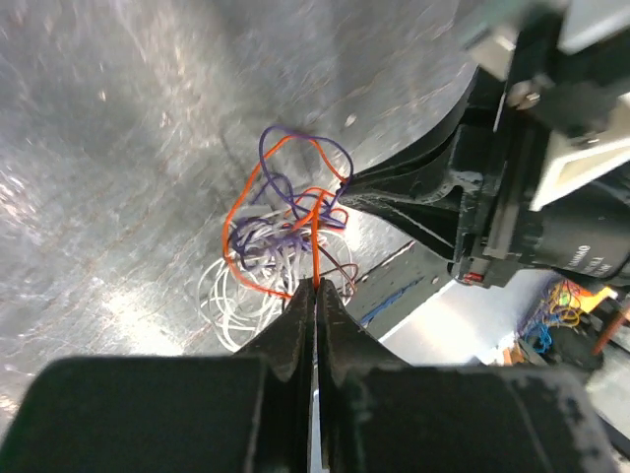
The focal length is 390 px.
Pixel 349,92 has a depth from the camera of 0.23 m.
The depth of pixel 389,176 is 0.20 m.
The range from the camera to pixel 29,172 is 0.15 m.
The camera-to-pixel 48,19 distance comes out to 0.13 m.
